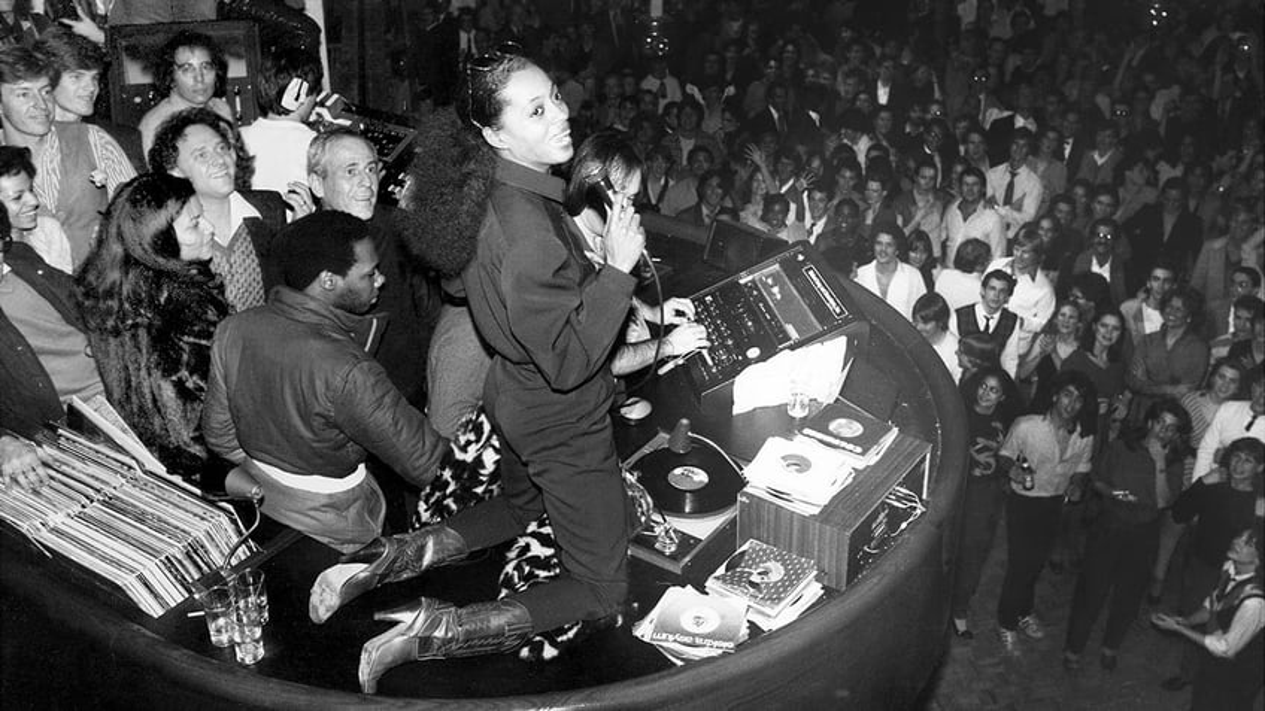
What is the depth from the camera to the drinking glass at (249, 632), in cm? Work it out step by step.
Edges: (246, 601), (246, 666)
Actual size across the line of sight ≈ 16.3 cm
Size in pixels = 666 - 601 = 65 px
Focal length ≈ 1150 px
Depth = focal length × actual size / size in pixels = 1150 × 16.3 / 65 = 288.4 cm
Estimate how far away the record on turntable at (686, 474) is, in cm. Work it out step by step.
Edges: (637, 480), (744, 480)
Actual size across the line of sight ≈ 31.7 cm
Size in pixels = 744 - 637 = 107 px
Depth = focal length × actual size / size in pixels = 1150 × 31.7 / 107 = 340.7 cm
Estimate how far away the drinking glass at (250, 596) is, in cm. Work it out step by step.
Edges: (253, 568), (262, 624)
Actual size across the line of sight ≈ 14.5 cm
Size in pixels = √((262 - 253)² + (624 - 568)²) = 57 px
Depth = focal length × actual size / size in pixels = 1150 × 14.5 / 57 = 292.5 cm
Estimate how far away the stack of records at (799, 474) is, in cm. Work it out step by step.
Edges: (757, 451), (848, 484)
Actual size across the line of sight ≈ 26.3 cm
Size in pixels = √((848 - 757)² + (484 - 451)²) = 97 px
Depth = focal length × actual size / size in pixels = 1150 × 26.3 / 97 = 311.8 cm
